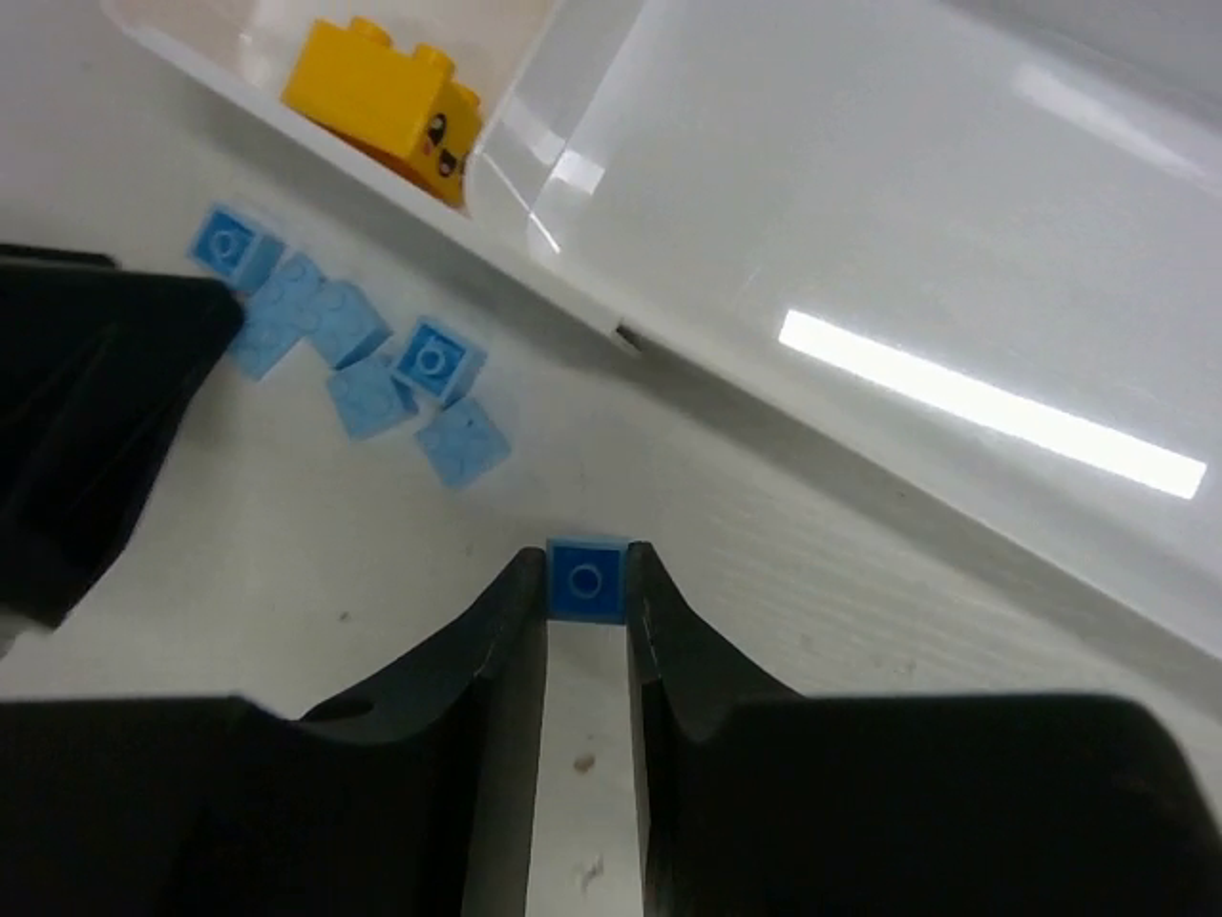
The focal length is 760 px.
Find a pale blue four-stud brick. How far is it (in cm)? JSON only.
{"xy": [440, 363], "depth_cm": 17.6}
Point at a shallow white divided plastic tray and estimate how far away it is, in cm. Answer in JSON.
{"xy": [927, 220], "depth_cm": 16.5}
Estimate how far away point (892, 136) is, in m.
0.165
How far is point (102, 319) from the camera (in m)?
0.148
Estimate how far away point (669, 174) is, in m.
0.174
